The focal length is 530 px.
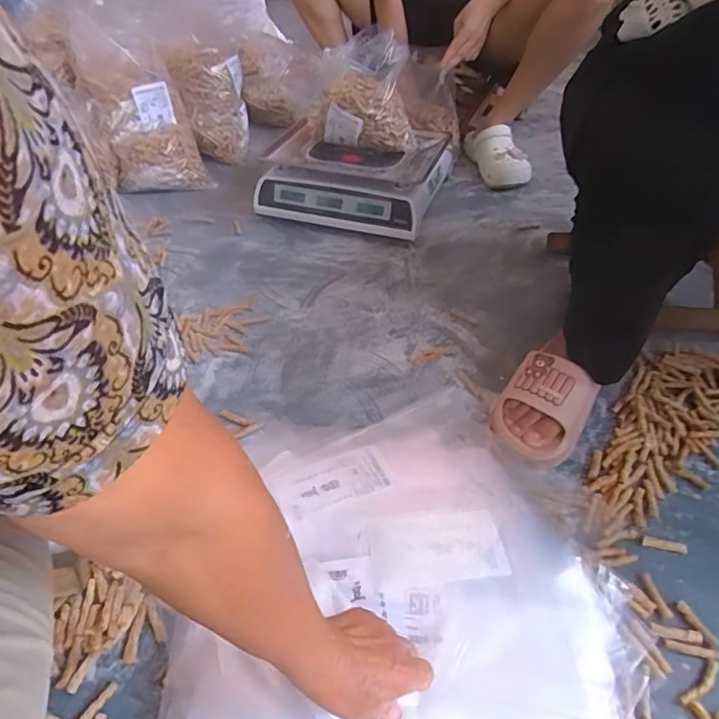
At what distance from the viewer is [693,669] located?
480 mm

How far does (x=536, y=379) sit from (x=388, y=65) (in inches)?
27.93

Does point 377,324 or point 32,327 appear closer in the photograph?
point 32,327

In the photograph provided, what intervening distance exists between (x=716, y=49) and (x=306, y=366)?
576 mm

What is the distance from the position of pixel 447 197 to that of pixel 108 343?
1115 mm

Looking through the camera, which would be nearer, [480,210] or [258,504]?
[258,504]

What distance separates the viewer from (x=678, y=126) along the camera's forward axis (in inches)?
21.92

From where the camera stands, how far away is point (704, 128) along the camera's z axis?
54.9cm

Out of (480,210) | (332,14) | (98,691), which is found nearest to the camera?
(98,691)

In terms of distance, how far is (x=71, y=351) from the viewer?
143 millimetres

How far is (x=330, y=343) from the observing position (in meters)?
0.823

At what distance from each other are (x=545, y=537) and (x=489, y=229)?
27.53 inches

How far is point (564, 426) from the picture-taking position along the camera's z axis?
0.645 m

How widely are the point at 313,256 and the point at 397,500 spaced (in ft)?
1.865

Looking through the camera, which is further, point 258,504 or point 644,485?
point 644,485

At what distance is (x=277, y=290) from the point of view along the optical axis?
0.923 m

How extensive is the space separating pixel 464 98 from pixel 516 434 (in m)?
1.277

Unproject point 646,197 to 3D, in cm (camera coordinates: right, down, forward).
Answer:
(37.4, -21.0, 69.2)

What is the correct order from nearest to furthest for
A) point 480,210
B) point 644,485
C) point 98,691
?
point 98,691, point 644,485, point 480,210

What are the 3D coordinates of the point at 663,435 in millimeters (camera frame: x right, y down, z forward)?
(382, 95, 668)

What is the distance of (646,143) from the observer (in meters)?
0.598

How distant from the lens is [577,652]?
44.9cm

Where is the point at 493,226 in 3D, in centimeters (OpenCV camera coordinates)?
(27.3, -27.1, 108.3)
